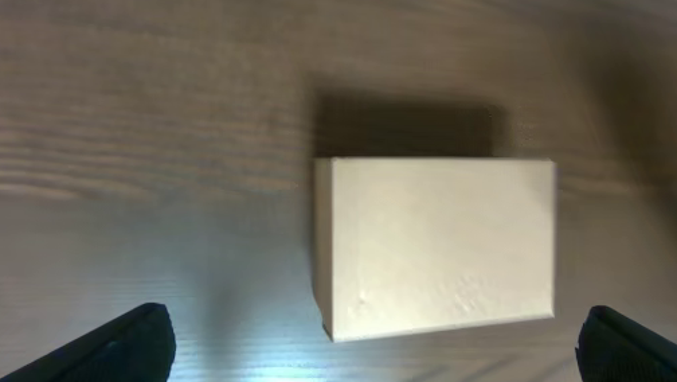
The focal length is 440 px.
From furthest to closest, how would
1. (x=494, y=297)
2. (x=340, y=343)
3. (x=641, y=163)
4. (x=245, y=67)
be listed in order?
(x=641, y=163) → (x=340, y=343) → (x=245, y=67) → (x=494, y=297)

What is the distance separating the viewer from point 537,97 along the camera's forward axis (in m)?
0.470

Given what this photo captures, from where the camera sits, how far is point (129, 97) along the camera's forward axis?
1.269 feet

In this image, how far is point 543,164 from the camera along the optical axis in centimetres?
35.9

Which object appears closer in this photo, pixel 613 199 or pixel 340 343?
pixel 340 343

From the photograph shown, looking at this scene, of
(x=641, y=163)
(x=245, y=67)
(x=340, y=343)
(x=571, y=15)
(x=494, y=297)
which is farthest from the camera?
(x=641, y=163)

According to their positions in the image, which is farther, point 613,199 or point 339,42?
point 613,199

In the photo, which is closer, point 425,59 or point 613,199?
point 425,59

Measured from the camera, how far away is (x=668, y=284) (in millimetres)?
523

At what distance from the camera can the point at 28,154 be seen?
374 millimetres

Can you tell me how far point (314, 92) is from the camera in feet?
1.374

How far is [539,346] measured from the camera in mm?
488

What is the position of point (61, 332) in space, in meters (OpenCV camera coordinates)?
(-0.232, 0.119, 0.388)

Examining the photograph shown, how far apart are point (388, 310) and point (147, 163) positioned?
0.242m

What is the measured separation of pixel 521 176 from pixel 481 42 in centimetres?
17.7

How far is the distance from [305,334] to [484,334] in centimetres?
19.6

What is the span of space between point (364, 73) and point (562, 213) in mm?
278

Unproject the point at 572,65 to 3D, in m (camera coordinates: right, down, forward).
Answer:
(0.271, -0.145, 0.477)

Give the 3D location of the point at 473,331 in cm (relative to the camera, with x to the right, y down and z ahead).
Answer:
(14.7, 15.2, 46.9)

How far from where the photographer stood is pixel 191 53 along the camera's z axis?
395 mm

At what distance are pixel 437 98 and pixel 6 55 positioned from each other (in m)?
0.379

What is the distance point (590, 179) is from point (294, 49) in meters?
0.367

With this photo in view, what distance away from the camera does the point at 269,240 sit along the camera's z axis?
41.8cm
